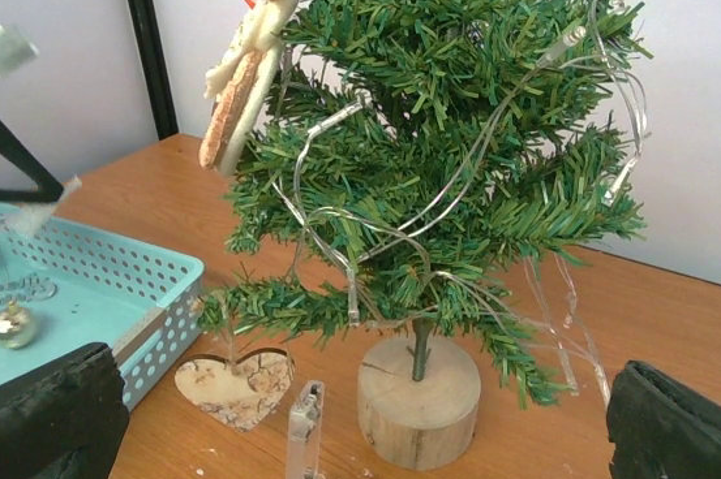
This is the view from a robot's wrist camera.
Q: How far apart sideways are the gripper tips and the wooden heart near column 236, row 388, and in what direction in m?
A: Measured left/right from the fingertips, the wooden heart near column 236, row 388 sits 0.086 metres to the left.
Q: What's the approach-axis offset to the wooden heart near column 236, row 388 from the fingertips in m?
A: The axial distance from the jaws to the wooden heart near column 236, row 388 is 0.165 metres.
